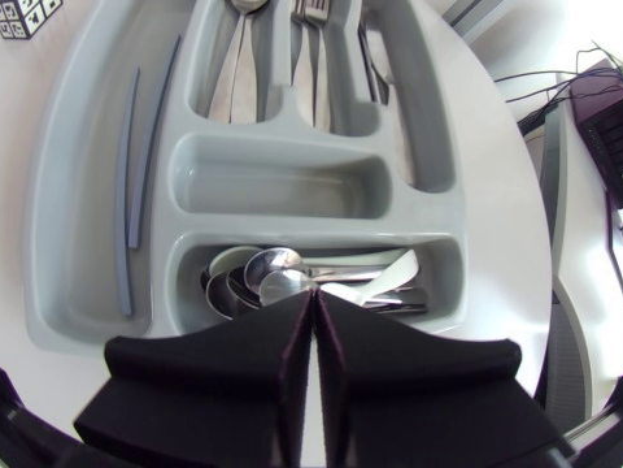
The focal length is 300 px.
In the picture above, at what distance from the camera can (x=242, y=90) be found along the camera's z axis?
19.6 centimetres

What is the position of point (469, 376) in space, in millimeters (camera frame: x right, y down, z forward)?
(24, 22, 37)

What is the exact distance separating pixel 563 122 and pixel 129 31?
827 millimetres

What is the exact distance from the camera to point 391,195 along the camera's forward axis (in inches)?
6.89

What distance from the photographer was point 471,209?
26.2 centimetres

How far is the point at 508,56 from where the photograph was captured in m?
0.613

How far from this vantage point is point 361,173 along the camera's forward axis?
18.6 cm

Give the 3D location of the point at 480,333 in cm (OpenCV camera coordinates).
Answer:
(16.0, 9.7, 23.8)

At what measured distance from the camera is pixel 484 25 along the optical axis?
32.0 centimetres

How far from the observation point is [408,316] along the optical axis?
0.187 metres

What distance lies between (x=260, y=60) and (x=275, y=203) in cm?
12.1

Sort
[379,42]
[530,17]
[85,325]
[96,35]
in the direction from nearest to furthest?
[85,325] → [96,35] → [379,42] → [530,17]

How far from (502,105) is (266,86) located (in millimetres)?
355

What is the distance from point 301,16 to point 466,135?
0.216 metres

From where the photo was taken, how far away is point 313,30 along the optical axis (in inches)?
9.03

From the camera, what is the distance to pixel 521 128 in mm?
761

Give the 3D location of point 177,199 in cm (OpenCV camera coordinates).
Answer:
(-6.8, -1.7, 13.7)

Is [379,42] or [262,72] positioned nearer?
[262,72]

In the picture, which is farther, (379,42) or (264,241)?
(379,42)

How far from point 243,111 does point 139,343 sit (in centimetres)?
18.7

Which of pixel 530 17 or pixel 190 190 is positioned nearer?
pixel 190 190

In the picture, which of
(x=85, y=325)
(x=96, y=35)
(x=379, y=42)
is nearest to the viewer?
(x=85, y=325)

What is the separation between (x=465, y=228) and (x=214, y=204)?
0.172 metres
